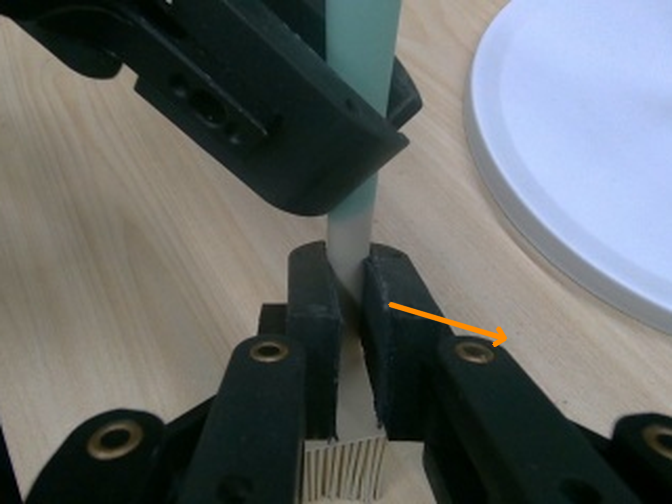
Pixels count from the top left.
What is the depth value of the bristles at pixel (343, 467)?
9.6 centimetres.

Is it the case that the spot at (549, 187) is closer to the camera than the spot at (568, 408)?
No.

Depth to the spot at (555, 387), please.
15.7 centimetres.

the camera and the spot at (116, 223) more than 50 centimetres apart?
No.

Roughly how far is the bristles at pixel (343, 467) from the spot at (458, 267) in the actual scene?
10.0 centimetres.

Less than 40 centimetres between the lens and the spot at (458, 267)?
Yes.

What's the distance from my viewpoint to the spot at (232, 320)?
16.5 centimetres.

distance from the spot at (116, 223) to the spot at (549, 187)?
17.3 centimetres.

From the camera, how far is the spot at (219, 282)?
17.2 centimetres.

